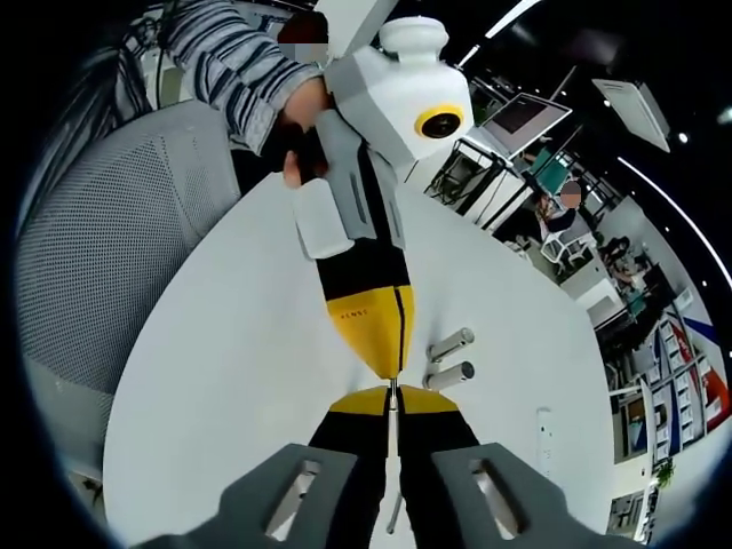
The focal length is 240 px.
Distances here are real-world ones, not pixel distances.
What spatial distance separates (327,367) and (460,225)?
1.453 feet

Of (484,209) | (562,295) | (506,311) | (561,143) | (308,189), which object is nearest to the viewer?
(308,189)

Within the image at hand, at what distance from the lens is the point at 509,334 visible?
0.391m

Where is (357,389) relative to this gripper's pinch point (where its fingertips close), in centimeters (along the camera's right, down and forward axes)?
(-2.8, 4.9, 10.1)

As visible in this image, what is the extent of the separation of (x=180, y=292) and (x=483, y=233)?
62.2cm

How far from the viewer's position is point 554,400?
35.1cm

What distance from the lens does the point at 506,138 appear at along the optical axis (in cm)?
52.9

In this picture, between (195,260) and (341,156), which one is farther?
(195,260)

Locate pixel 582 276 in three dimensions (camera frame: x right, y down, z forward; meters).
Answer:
(2.807, -0.051, 2.507)

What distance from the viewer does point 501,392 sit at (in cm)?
30.6

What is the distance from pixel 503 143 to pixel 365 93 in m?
0.637

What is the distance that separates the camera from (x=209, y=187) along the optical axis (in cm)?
23.9

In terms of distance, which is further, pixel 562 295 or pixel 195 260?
pixel 562 295

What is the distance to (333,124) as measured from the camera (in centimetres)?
9.5

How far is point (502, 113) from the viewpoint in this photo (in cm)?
61.1

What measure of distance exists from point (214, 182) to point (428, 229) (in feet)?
1.236

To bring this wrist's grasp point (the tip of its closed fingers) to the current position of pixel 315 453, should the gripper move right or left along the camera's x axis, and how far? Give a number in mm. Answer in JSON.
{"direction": "left", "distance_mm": 23}

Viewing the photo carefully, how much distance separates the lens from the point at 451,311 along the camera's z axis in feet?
1.162

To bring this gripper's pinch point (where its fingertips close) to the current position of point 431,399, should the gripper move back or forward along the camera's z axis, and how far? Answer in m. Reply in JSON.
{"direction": "back", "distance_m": 0.034}

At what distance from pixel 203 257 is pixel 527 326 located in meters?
0.573

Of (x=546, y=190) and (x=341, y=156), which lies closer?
(x=341, y=156)

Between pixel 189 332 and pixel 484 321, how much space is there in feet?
1.349

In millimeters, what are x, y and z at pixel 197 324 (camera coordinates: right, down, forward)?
(-180, 44, 184)

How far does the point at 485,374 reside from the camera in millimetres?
312

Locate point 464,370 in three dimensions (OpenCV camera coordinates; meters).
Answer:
(0.084, 0.090, 0.220)

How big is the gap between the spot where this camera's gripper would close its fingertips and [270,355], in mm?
137

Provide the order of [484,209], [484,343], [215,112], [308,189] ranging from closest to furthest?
[308,189] → [215,112] → [484,343] → [484,209]
